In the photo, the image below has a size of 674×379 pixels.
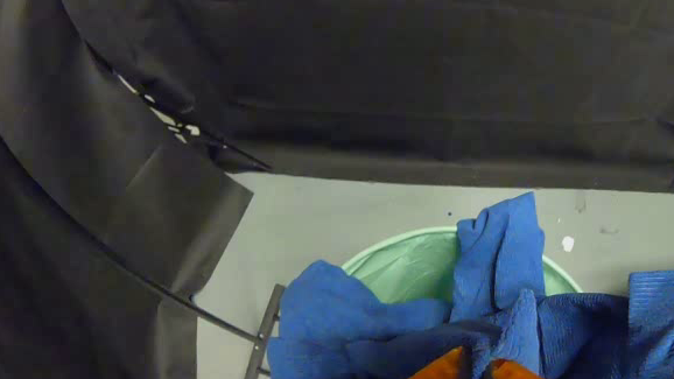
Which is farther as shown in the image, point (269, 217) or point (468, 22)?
point (269, 217)

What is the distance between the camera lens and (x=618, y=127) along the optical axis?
617mm

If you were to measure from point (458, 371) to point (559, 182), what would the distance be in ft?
3.076

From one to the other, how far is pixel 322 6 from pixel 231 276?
2.304 ft

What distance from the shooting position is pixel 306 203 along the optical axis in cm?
99.4

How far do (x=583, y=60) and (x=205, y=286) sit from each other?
100.1cm

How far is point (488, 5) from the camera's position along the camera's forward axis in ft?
1.541

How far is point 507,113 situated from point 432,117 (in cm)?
15.7

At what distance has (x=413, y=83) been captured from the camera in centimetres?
66.0

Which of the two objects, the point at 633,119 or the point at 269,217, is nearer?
the point at 633,119

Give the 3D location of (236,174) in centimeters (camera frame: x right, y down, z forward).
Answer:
(-29.2, -4.7, 103.7)

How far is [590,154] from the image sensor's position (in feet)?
2.369

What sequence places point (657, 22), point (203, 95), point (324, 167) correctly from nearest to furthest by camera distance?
point (657, 22)
point (203, 95)
point (324, 167)

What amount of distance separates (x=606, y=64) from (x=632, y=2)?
152 millimetres

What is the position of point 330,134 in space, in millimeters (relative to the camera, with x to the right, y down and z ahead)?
(-18, -137, 836)

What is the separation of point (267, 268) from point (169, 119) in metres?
0.457

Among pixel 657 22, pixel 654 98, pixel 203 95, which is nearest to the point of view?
pixel 657 22

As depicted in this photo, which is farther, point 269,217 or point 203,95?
point 269,217

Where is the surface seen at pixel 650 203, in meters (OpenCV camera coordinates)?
(0.969, 0.051, 0.866)

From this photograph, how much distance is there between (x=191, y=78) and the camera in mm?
697

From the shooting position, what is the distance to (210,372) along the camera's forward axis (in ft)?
2.411

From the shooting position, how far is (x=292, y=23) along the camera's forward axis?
0.573m

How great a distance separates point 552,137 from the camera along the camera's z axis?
27.67 inches
